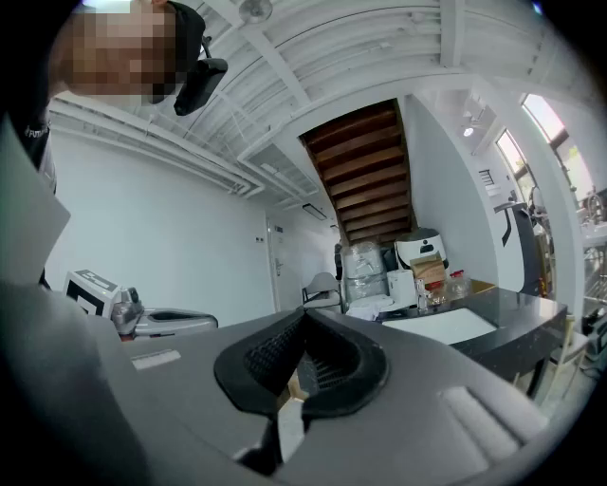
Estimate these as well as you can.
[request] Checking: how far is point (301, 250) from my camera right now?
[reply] about 144.2 inches
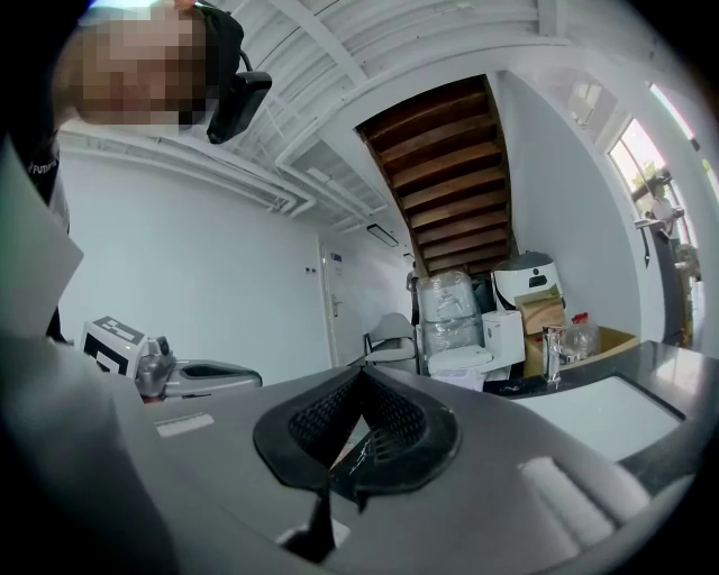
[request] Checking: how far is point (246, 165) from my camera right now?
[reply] about 49.6 inches
